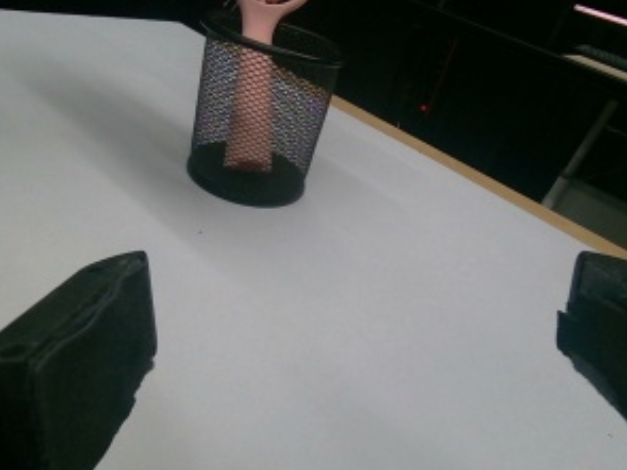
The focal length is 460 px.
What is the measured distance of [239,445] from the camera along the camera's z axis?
16.2cm

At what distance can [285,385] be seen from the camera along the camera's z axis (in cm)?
18.8

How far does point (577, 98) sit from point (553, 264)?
1402 millimetres

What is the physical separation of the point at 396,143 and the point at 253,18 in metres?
0.229

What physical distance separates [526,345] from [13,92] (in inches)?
15.15

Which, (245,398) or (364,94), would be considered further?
(364,94)

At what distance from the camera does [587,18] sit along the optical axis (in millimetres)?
1349

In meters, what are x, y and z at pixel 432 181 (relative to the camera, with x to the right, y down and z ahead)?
(0.110, -0.049, 0.424)

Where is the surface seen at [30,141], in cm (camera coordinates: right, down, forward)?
(-17.6, -5.8, 29.0)

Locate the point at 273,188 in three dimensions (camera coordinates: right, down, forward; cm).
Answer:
(-2.6, -3.0, 29.7)

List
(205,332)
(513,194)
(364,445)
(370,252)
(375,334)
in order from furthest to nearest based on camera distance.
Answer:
(513,194) → (370,252) → (375,334) → (205,332) → (364,445)

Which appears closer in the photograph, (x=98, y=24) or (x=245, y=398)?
(x=245, y=398)

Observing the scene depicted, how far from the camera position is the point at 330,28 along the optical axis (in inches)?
64.02

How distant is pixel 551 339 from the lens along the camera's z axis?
0.266 m

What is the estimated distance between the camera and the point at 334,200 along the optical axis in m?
0.338

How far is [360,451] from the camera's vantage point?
17.2 cm

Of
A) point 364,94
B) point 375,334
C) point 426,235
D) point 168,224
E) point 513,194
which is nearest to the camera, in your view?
point 375,334

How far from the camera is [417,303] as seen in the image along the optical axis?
0.261 metres

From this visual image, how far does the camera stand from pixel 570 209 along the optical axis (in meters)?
1.565

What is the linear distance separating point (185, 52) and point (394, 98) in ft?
4.054

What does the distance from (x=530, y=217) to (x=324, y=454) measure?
32.5cm

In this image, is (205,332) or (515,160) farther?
(515,160)

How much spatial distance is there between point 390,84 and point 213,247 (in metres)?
1.476
